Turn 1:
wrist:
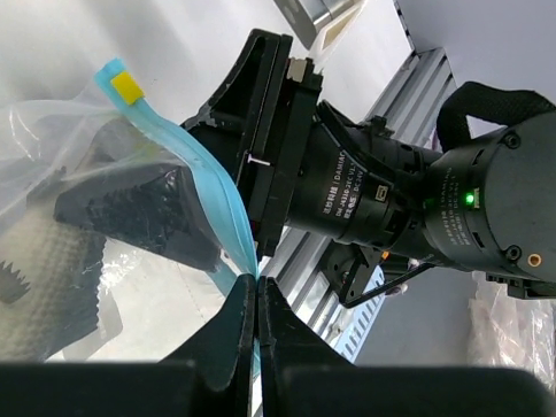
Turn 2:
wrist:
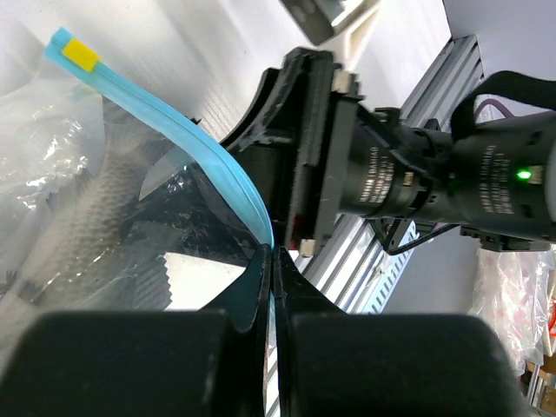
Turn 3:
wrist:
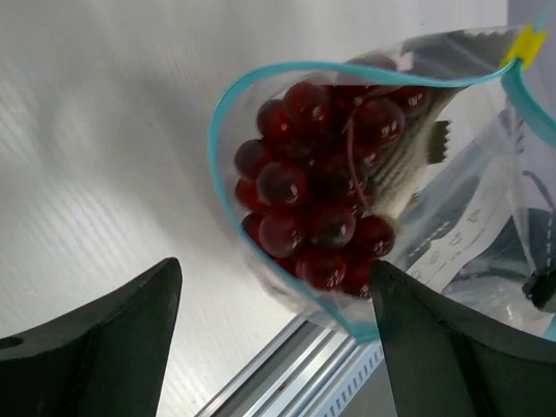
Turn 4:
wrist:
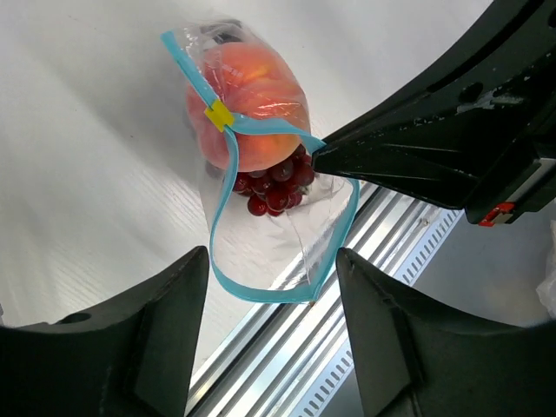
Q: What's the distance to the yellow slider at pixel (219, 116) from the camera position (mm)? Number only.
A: 180
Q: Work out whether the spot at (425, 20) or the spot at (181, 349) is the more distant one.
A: spot at (425, 20)
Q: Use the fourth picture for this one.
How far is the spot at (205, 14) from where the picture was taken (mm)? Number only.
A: 338
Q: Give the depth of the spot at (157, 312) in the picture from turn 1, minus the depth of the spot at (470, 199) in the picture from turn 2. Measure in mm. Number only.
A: 152
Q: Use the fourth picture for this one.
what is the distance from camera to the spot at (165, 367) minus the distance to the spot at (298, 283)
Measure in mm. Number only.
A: -316
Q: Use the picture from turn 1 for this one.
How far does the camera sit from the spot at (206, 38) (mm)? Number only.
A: 354
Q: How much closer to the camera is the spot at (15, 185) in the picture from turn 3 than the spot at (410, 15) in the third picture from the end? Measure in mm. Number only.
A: 228
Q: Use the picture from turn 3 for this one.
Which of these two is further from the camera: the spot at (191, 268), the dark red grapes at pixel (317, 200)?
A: spot at (191, 268)
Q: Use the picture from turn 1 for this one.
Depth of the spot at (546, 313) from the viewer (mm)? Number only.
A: 629
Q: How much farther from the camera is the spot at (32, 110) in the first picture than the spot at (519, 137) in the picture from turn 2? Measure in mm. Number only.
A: 121
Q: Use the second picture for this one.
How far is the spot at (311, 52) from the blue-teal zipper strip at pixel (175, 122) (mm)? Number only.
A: 65
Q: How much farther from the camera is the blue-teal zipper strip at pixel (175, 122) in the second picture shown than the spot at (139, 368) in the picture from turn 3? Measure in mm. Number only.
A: 39
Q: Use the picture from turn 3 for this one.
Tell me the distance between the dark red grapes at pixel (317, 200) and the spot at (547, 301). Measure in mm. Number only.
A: 90
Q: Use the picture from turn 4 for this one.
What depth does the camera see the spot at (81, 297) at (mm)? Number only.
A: 302
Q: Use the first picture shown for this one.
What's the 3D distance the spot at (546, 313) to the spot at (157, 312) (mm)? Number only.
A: 567
